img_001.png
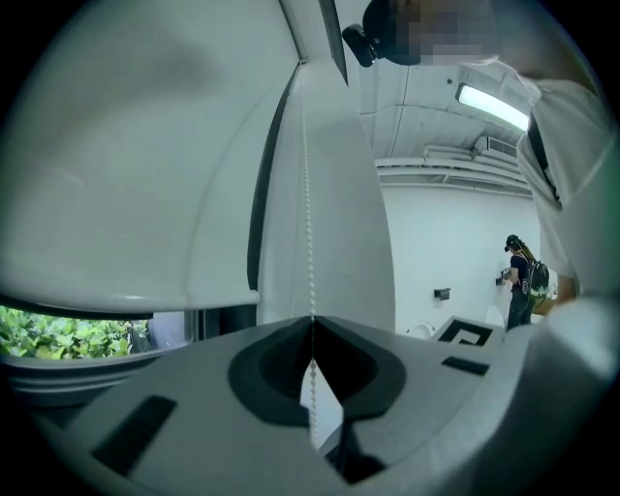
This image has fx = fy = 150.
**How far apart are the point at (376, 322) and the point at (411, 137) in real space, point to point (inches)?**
approx. 86.4 inches

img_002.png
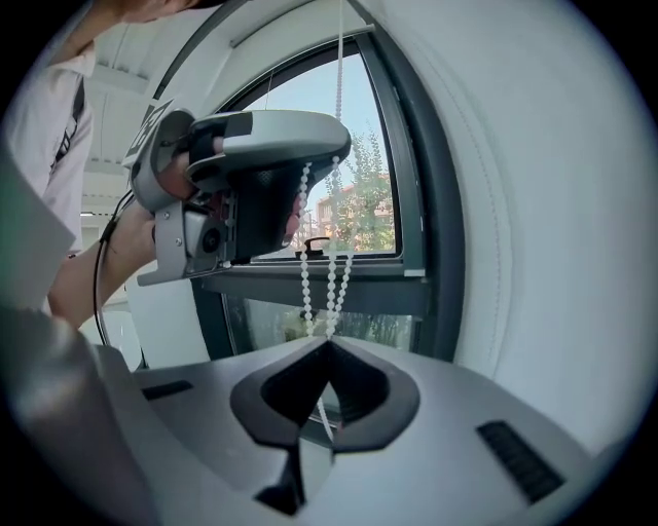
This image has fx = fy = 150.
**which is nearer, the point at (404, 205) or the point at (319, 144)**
the point at (319, 144)

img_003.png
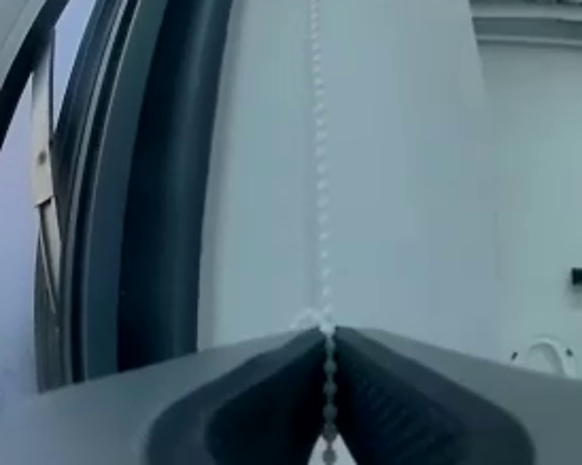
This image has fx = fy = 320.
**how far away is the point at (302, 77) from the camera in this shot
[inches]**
approx. 9.8 inches

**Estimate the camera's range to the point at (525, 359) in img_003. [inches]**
approx. 51.7 inches

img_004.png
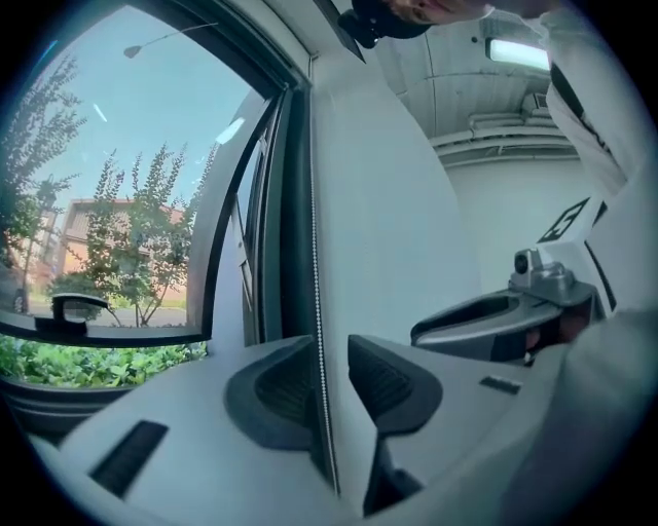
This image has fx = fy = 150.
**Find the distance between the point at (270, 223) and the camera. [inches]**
approx. 9.0 inches

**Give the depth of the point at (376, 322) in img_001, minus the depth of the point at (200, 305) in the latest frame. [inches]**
-3.9 inches

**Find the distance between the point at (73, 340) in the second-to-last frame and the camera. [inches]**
approx. 7.8 inches

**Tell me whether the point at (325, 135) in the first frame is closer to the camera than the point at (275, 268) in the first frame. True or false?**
false

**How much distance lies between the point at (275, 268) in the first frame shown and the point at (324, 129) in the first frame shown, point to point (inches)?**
approx. 14.3 inches

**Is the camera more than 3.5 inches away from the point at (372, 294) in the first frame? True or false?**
true

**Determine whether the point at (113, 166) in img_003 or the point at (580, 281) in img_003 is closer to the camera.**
the point at (113, 166) in img_003

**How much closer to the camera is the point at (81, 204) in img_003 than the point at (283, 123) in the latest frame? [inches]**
3.8 inches

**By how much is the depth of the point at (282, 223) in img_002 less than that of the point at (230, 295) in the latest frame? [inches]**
7.8 inches

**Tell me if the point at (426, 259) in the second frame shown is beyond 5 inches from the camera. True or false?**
true

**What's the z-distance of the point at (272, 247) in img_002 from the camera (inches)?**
approx. 5.4 inches

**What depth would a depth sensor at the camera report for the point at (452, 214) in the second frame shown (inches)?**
approx. 6.6 inches

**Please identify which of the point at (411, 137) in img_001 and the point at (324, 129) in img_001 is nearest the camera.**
the point at (324, 129) in img_001

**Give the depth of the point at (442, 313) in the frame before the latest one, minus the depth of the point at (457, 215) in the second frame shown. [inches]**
1.8 inches

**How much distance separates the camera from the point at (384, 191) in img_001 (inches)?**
approx. 74.5 inches

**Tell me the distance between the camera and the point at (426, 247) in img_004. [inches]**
approx. 7.3 inches

